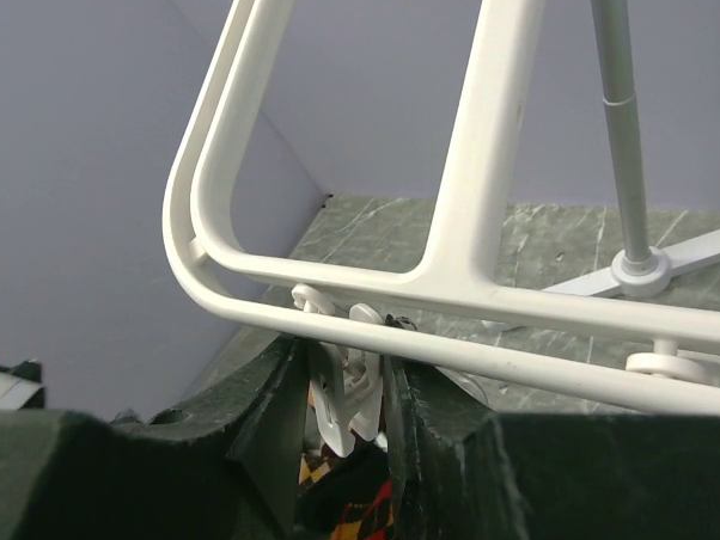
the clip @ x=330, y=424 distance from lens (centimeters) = 14.5
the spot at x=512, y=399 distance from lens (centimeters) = 53.7
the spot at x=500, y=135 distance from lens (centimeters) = 10.8
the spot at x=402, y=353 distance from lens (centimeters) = 10.3
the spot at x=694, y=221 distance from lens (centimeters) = 55.5
